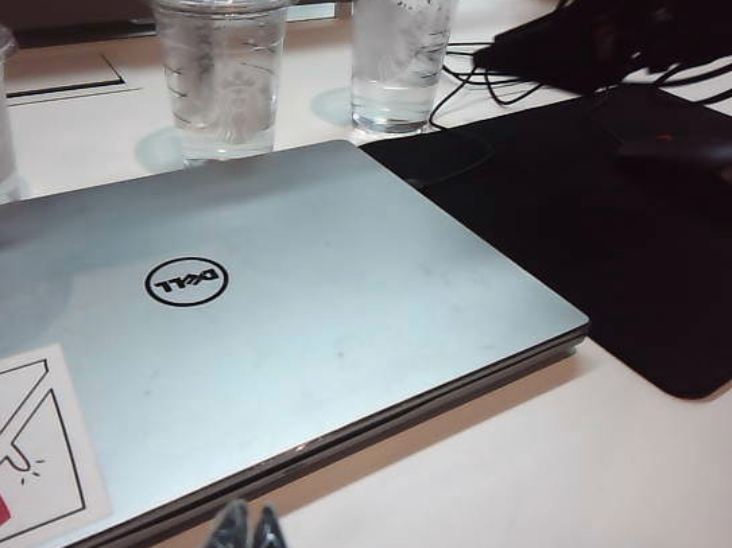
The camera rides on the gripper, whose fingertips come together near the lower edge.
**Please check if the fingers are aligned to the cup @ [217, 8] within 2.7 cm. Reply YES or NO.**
NO.

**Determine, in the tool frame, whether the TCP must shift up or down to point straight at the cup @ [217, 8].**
Up.

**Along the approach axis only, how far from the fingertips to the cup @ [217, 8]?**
About 12.5 in.

